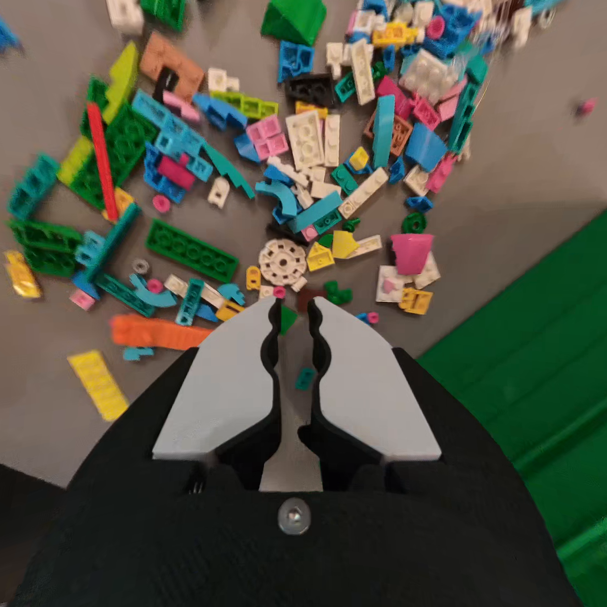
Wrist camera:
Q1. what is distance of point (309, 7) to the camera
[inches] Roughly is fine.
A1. 5 in

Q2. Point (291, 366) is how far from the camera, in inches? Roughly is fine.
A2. 8 in

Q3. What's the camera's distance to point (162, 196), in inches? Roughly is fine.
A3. 6 in

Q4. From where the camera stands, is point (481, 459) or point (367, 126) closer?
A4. Point (481, 459)

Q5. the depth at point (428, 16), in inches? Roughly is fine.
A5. 6 in

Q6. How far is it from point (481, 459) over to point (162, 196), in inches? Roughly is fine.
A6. 7 in

